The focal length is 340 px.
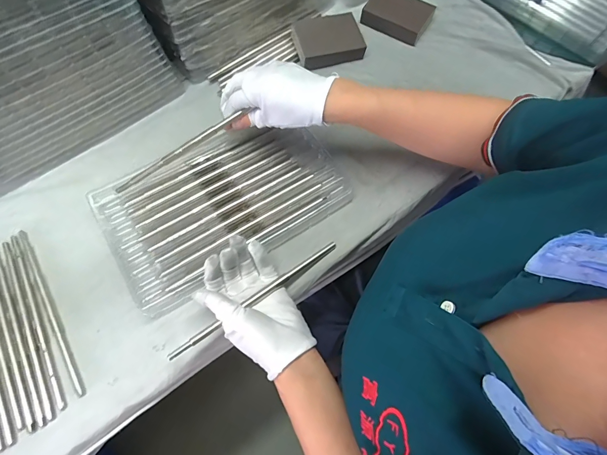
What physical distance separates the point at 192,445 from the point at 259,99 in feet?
3.043

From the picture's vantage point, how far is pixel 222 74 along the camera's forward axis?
0.503 m

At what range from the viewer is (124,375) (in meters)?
0.355

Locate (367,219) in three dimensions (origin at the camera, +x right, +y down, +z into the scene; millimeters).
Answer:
(81, -11, 428)

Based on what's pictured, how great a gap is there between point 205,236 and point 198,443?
77.9 cm

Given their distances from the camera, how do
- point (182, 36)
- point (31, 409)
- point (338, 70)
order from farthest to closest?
1. point (338, 70)
2. point (182, 36)
3. point (31, 409)

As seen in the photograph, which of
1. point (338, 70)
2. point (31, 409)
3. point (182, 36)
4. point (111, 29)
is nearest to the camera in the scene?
point (31, 409)

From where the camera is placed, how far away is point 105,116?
0.444 m

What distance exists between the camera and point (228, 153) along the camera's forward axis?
17.35 inches

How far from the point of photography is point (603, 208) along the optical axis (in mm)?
207

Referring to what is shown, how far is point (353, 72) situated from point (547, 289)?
1.421ft

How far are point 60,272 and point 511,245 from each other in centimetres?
45.7

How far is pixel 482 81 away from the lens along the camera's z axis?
53.8cm

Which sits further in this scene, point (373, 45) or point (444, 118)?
point (373, 45)

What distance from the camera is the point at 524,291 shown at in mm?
185

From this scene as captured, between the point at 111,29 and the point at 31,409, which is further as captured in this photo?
the point at 111,29

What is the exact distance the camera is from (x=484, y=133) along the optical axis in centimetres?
36.3

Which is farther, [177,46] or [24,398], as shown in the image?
[177,46]

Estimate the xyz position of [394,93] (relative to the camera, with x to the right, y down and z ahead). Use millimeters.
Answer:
(100, -148, 373)

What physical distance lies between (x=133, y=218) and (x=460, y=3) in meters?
0.601

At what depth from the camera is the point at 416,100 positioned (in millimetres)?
370

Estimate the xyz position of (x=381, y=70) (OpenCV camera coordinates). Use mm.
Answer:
(120, -242, 521)
